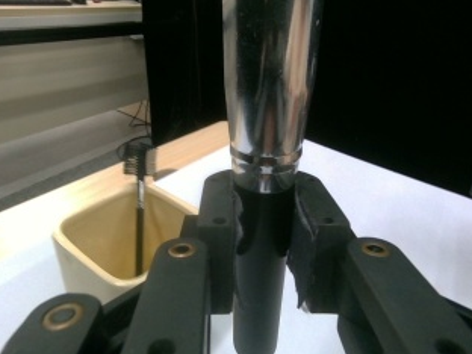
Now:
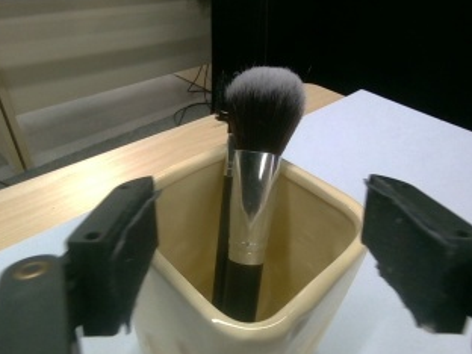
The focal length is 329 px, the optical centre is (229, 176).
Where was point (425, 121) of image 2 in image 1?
[314, 148]
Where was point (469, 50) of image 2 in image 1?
[360, 85]
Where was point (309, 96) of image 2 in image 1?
[221, 134]
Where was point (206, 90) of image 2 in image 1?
[147, 123]
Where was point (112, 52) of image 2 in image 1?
[50, 93]
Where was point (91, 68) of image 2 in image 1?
[28, 109]
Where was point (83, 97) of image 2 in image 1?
[21, 138]
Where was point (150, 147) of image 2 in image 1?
[87, 185]
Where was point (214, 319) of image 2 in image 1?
[112, 279]
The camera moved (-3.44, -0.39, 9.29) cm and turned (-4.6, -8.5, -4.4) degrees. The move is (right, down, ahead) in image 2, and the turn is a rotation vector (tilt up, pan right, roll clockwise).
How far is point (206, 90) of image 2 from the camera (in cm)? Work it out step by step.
Same point in image 1: (147, 123)
Lens distortion: small
With the camera's turn undone = (147, 123) rotated by (4.6, 8.5, 4.4) degrees = (202, 93)
Shift in x = 202 - 206 = -4 px, too small to triangulate
Depth by eye ~ 196.0 cm
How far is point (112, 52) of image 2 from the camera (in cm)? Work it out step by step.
Same point in image 1: (50, 93)
Lens distortion: small
With the camera's turn undone = (50, 93) rotated by (4.6, 8.5, 4.4) degrees = (113, 59)
Shift in y = 59 - 52 = 7 px, too small to triangulate
Depth by eye ~ 133.0 cm
